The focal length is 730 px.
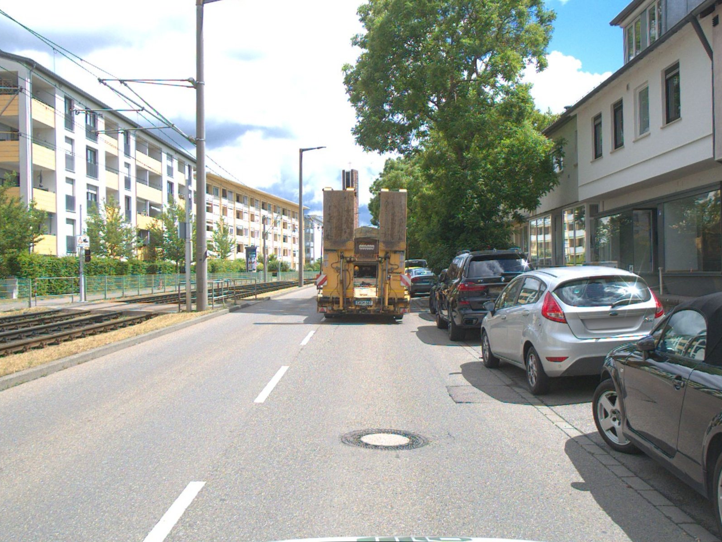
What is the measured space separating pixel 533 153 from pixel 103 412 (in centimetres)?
2320

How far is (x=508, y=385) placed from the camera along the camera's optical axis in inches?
375

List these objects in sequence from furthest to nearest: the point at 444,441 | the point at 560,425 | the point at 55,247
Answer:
the point at 55,247 → the point at 560,425 → the point at 444,441

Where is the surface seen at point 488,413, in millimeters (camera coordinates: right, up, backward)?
(1333, -1429, -7635)

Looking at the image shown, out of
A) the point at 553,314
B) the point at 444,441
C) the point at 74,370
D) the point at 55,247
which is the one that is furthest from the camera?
the point at 55,247

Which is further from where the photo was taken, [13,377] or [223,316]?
[223,316]

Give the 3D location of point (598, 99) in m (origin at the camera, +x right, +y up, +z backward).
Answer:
(7.69, 5.31, -23.45)

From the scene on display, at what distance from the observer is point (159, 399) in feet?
28.3

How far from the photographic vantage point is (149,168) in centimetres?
6947

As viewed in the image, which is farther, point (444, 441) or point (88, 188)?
point (88, 188)

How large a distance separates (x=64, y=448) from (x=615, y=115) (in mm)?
20074

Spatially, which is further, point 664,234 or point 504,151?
point 504,151

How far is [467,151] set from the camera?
2733cm

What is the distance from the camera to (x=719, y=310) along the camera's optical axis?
4589mm

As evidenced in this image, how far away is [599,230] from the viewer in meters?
26.3

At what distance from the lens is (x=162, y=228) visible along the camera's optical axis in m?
73.2

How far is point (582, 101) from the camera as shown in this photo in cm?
2351

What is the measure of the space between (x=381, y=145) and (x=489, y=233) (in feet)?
19.8

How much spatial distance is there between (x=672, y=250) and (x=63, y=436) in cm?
1693

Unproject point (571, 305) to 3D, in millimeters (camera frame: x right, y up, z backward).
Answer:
(2438, -381, -8369)

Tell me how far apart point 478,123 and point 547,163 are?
489 centimetres

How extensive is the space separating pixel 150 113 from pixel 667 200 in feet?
50.5

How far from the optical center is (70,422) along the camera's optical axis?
24.0ft
